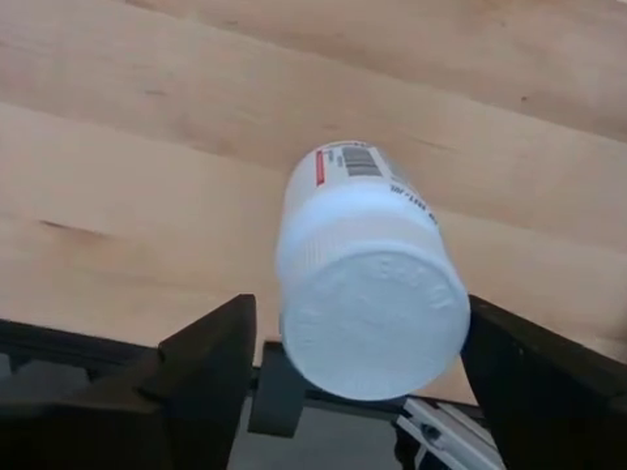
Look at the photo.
By my estimate, the white bottle near (371,294) is 0.09 m from the camera.
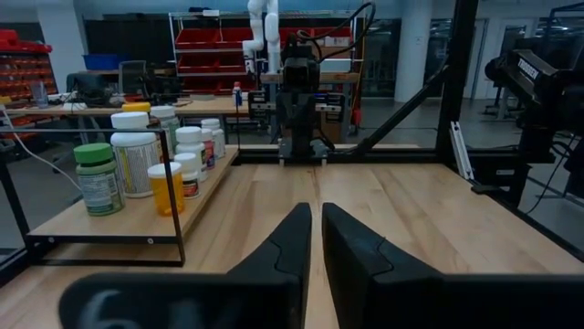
By my estimate, the shelf near (109,222) is 0.40 m from the camera.
